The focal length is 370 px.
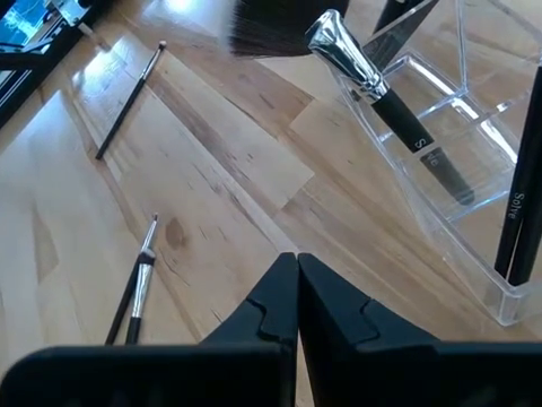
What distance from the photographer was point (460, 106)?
222 mm

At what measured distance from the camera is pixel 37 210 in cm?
41.2

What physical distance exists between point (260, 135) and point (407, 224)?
0.448ft

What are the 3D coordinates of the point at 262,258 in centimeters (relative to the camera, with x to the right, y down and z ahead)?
(-0.6, 3.7, 24.6)

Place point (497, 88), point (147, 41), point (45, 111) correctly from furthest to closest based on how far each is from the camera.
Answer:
point (45, 111)
point (147, 41)
point (497, 88)

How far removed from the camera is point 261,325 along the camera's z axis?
0.210 feet

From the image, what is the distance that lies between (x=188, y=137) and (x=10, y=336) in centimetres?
25.5

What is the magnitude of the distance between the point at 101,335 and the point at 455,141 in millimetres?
290

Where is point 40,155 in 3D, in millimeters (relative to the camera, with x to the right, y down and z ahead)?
(-298, -62, 465)

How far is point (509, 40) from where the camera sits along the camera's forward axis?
22.5 cm

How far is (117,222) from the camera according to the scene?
33.5cm

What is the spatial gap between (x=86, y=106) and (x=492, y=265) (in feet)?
1.525

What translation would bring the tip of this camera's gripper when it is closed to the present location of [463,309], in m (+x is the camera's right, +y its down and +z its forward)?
(0.085, 0.033, 0.071)

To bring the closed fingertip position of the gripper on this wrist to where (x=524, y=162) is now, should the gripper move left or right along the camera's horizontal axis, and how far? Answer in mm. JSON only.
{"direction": "right", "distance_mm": 84}

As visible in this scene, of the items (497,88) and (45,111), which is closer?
(497,88)

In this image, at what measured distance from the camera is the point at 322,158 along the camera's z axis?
256mm

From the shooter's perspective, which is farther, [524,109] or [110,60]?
[110,60]

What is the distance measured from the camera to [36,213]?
0.412 metres

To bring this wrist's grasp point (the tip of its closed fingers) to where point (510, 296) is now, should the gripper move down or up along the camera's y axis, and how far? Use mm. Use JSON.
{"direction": "down", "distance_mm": 25}

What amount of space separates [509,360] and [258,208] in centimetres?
23.2

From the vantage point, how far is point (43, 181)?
0.434 metres

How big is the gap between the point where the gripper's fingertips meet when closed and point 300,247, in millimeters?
127

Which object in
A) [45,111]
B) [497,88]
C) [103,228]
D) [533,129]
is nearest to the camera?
[533,129]

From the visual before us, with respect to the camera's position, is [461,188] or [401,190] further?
[401,190]

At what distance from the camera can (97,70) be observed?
0.485 meters

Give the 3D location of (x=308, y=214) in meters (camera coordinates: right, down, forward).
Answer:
(0.025, 0.007, 0.243)

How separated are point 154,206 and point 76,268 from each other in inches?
3.90
